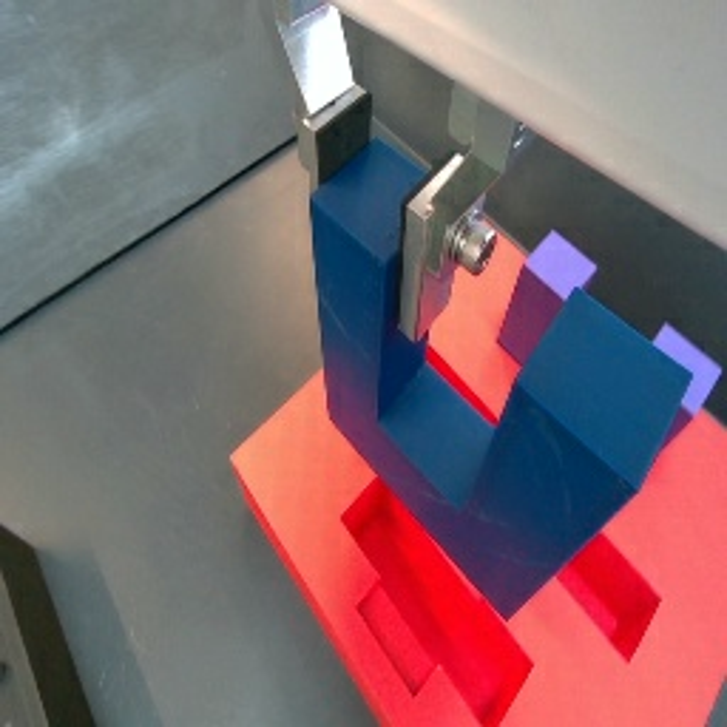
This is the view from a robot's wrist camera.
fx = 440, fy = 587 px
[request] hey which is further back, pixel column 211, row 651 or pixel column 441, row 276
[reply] pixel column 211, row 651
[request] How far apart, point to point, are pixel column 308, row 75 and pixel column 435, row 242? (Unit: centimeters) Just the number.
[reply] 5.1
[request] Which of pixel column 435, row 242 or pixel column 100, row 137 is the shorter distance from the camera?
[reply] pixel column 435, row 242
